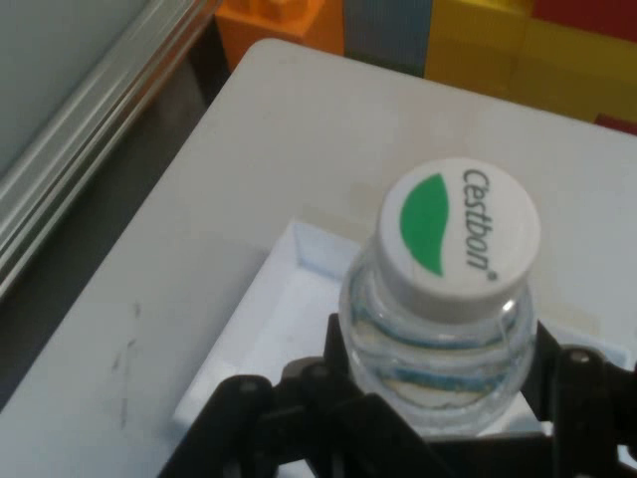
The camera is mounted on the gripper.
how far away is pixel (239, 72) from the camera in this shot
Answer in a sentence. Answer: The distance between the lens and pixel (239, 72) is 0.755 m.
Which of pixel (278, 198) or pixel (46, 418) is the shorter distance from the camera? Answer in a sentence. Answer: Checking pixel (278, 198) against pixel (46, 418), the one with less depth is pixel (46, 418).
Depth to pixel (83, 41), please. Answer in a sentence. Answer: Measured from the camera, pixel (83, 41) is 0.723 m away.
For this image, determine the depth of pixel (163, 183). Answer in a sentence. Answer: The distance between the lens and pixel (163, 183) is 0.671 m.
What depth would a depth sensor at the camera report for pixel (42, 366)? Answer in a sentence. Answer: The camera depth at pixel (42, 366) is 0.571 m.
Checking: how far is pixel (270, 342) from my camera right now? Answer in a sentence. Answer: The depth of pixel (270, 342) is 0.571 m.
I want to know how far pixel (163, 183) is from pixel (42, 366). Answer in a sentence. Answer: The direct distance between pixel (163, 183) and pixel (42, 366) works out to 0.225 m.
